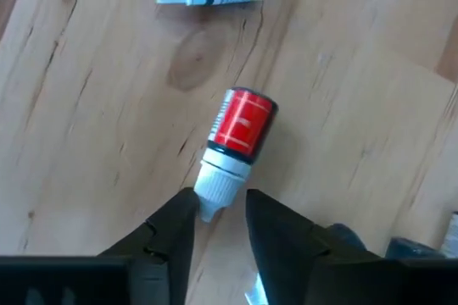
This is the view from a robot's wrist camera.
TCP to the red-labelled bottle at (239, 135), side/vertical/depth components?
Options: right by 2 mm, down by 33 mm, back by 19 mm | right by 2 mm, up by 33 mm, back by 19 mm
Answer:
right by 2 mm, up by 33 mm, back by 19 mm
